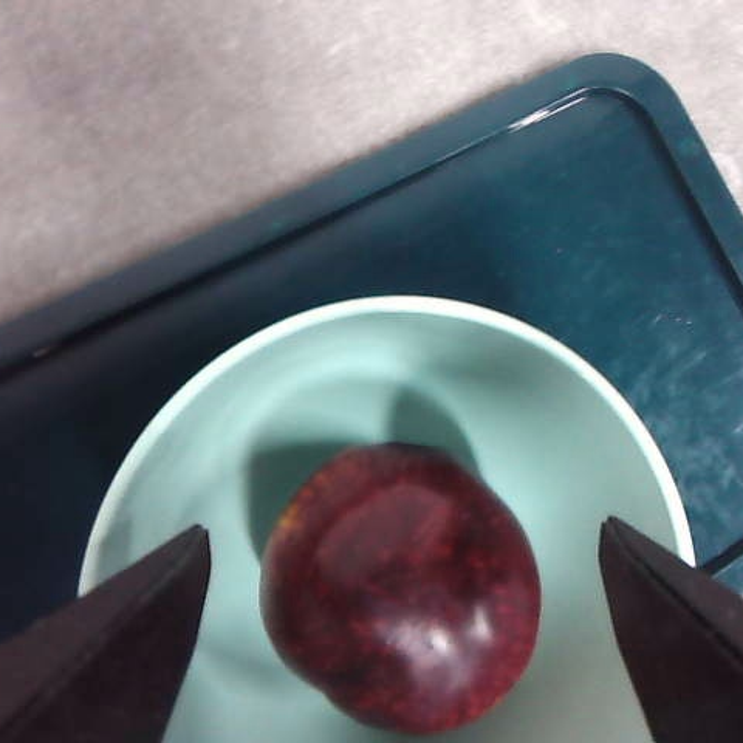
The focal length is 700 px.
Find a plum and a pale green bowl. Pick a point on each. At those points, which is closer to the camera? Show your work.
Plum: pixel (403, 585), depth ~ 13.6 cm
Pale green bowl: pixel (581, 420), depth ~ 16.3 cm
Comparison: 13.6 < 16.3
Closer: plum
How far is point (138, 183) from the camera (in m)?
0.192
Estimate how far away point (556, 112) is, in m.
0.217
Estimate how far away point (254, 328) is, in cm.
19.2
